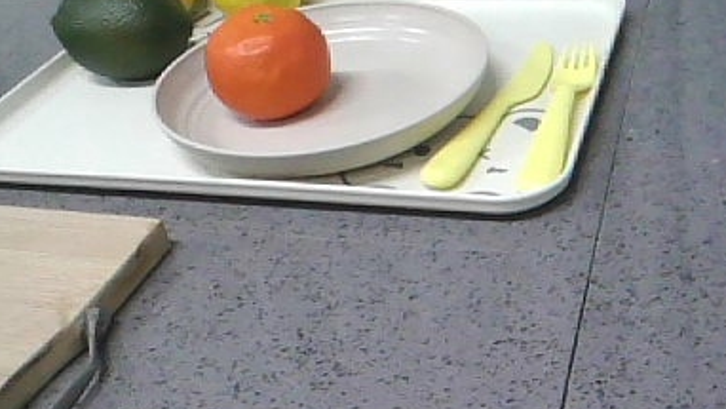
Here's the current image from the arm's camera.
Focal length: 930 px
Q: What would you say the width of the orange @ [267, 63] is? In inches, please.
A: 2.7 in
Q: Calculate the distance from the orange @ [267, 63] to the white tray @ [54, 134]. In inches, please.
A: 6.2 in
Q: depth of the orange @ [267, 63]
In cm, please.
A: 52.3 cm
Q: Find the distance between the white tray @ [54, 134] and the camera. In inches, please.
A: 22.9 in
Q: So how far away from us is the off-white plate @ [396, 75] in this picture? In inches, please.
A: 23.1 in
